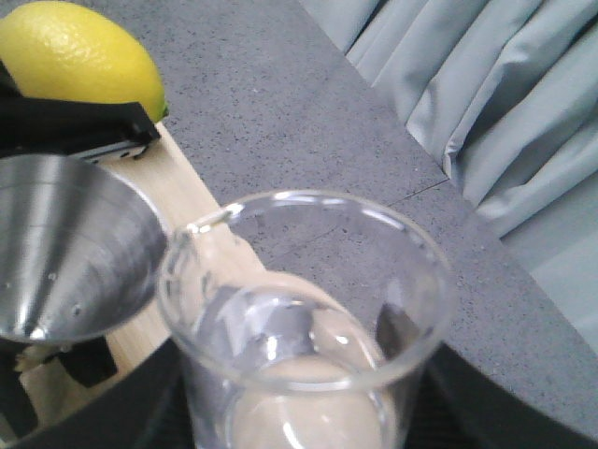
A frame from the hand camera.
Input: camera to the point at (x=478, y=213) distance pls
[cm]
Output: 50.7 cm.
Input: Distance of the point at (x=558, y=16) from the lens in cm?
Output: 40.0 cm.
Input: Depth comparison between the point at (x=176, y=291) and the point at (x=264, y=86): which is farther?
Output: The point at (x=264, y=86).
